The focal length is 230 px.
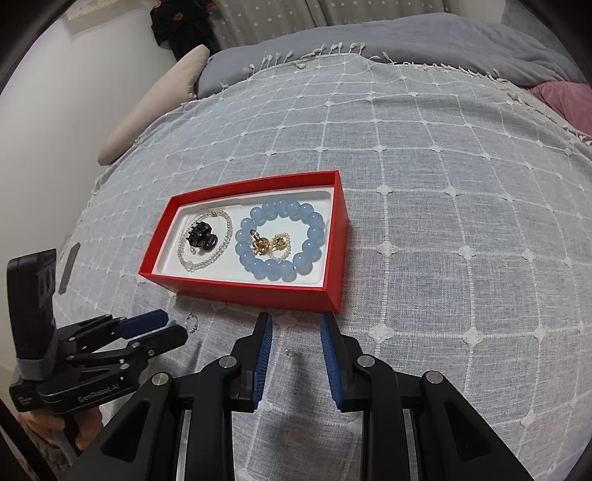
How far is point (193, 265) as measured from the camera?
188 mm

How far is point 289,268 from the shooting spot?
0.152 metres

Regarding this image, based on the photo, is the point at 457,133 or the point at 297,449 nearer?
the point at 297,449

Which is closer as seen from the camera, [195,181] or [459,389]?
[459,389]

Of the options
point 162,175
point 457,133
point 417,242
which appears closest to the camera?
point 417,242

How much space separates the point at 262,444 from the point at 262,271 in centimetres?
13.6

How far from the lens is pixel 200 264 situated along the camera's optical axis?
0.184 meters

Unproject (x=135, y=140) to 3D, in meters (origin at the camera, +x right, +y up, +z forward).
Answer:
(-0.626, 0.469, 0.630)

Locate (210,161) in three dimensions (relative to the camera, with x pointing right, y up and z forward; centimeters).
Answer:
(-14.6, 16.7, 33.8)

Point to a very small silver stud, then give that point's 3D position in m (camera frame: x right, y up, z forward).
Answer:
[291,353], at (-0.005, -0.070, 0.163)

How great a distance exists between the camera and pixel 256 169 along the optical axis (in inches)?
11.11

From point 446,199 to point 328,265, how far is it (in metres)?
0.152

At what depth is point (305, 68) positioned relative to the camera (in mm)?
464

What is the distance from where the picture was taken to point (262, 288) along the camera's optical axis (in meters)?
0.134

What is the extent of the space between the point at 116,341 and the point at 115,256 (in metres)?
0.169

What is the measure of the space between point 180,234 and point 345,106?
0.317 m

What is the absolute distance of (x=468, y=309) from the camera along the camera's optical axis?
13.3 centimetres

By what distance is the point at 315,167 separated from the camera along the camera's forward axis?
0.823ft
